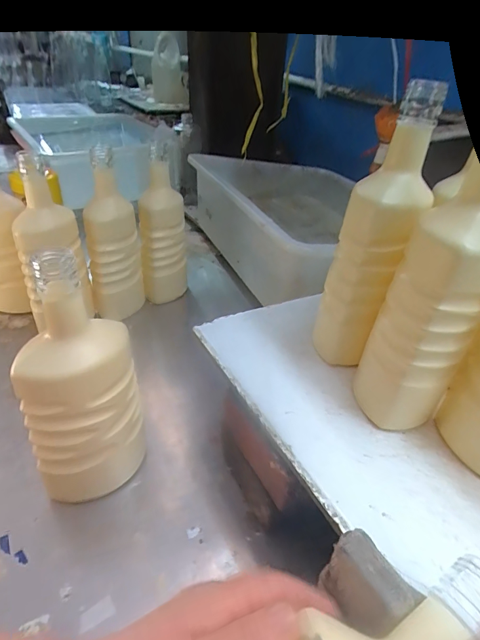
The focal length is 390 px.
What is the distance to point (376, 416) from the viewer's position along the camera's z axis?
338mm

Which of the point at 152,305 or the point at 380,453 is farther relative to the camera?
the point at 152,305

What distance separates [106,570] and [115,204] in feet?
1.43

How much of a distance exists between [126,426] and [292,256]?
31.7 centimetres

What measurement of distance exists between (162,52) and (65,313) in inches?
51.82

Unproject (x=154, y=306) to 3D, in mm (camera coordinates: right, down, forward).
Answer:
(-154, -24, 703)

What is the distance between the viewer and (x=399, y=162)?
334 millimetres

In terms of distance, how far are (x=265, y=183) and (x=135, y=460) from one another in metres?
0.72

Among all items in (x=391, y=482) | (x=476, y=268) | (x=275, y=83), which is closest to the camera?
(x=476, y=268)

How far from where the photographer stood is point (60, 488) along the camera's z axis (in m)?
0.38

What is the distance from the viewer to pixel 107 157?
0.54 meters

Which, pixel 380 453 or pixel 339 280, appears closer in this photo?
pixel 380 453

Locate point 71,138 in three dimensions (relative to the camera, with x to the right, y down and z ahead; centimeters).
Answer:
(-43.4, -46.7, 100.5)

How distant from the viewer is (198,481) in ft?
1.40

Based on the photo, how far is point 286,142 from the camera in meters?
1.09

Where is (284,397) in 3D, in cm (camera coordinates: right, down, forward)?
(4.3, 7.3, 37.0)

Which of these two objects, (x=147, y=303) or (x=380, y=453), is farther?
(x=147, y=303)

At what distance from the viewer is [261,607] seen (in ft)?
0.68

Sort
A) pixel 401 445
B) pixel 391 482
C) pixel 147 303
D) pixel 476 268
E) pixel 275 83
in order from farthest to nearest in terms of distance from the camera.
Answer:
pixel 275 83, pixel 147 303, pixel 401 445, pixel 391 482, pixel 476 268

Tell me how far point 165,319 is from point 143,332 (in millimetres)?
52

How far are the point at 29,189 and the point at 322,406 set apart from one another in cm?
43.6

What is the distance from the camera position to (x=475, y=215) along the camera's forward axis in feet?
0.88

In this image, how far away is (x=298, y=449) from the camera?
32.2 centimetres
